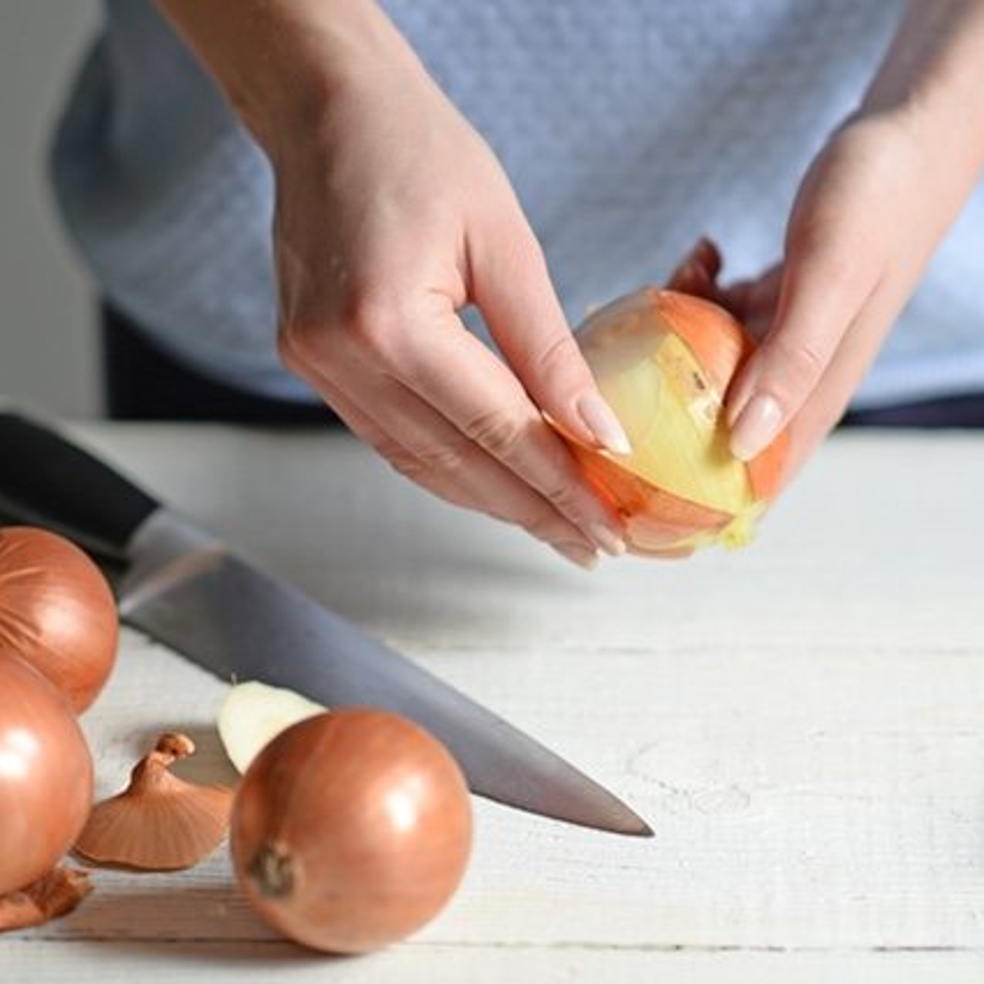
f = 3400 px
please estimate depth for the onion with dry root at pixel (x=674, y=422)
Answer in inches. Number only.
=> 37.6
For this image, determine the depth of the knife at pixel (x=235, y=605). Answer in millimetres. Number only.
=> 1043
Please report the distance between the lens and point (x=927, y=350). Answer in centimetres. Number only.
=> 121.9
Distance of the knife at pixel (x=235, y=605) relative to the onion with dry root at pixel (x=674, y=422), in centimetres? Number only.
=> 16.9
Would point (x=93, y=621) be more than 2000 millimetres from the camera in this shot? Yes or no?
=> no
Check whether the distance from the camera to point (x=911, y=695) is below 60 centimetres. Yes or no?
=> no
